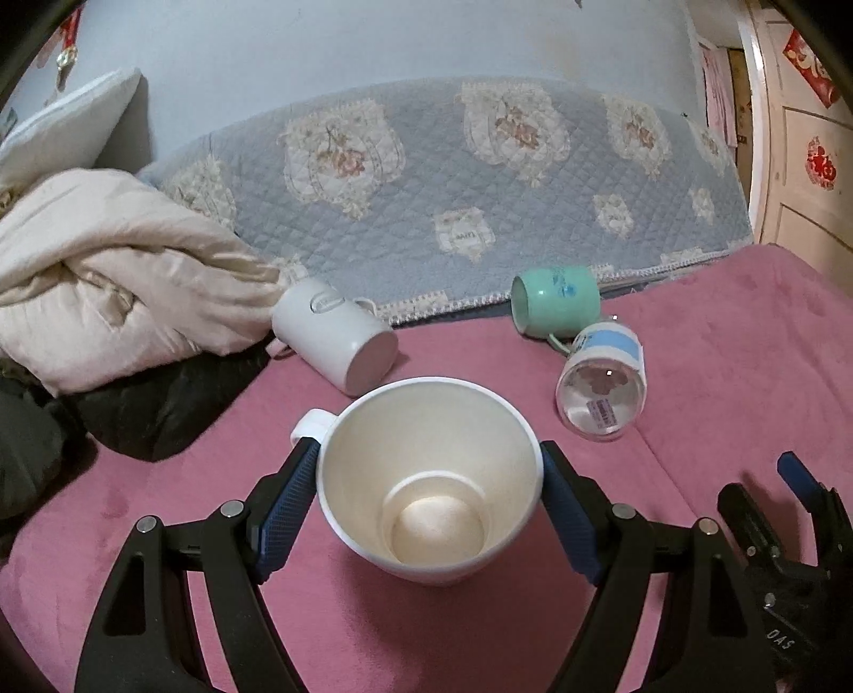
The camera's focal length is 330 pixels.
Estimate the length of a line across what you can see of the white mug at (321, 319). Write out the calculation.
Actual size ≈ 13.0 cm
Opposite edges: (286, 290), (387, 373)
Apparent size = √((387 - 286)² + (373 - 290)²) = 131 px
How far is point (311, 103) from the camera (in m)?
0.390
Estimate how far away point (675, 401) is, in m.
0.258
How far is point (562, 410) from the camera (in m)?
0.262
